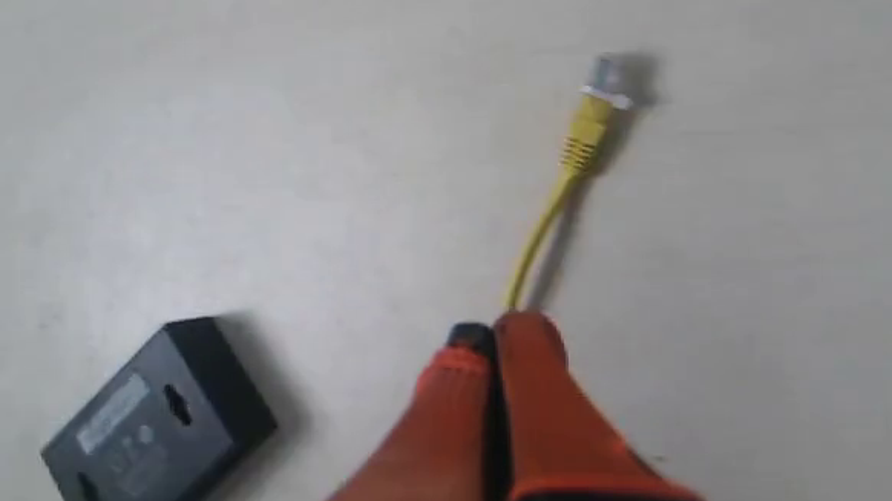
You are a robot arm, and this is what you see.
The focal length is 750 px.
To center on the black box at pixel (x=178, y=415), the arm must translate left.
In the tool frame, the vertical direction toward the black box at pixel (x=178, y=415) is down.
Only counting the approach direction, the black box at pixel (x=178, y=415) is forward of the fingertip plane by 130 mm.
